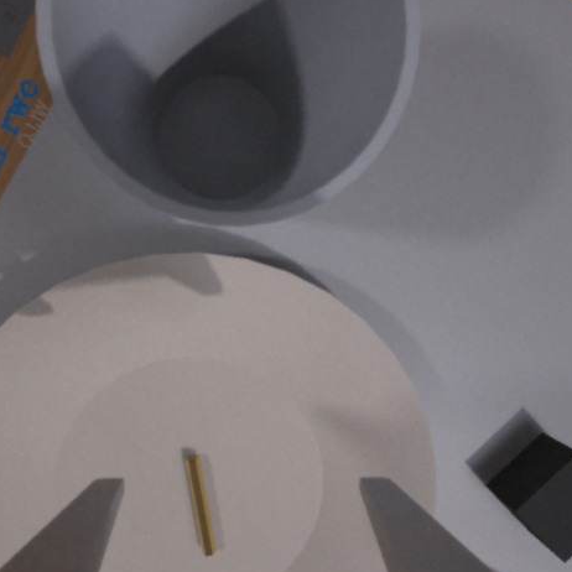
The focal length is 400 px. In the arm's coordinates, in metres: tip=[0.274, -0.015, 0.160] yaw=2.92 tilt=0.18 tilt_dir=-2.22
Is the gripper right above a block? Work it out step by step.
Block: at (556, 495)
Spot straight below the gripper: (227, 389)
Error right in the picture: about 0.141 m
Error up in the picture: about -0.047 m
Picture right, in the arm's axes = (cos(yaw), sin(yaw)) = (cos(2.92), sin(2.92)) = (-0.976, 0.220)
Picture up, in the arm's axes = (-sin(yaw), cos(yaw)) = (-0.220, -0.976)
Move = error right * picture right + error up * picture up = 0.141 * (-0.976, 0.220) + (-0.047) * (-0.220, -0.976) = (-0.127, 0.077) m
Goal = tip + move = (0.274, -0.015) + (-0.127, 0.077) = (0.147, 0.062) m
Distance to move = sqrt((-0.127)^2 + 0.077^2) = 0.149 m
Lined up (within 0.02 m)? 0.149 >= 0.02, so no
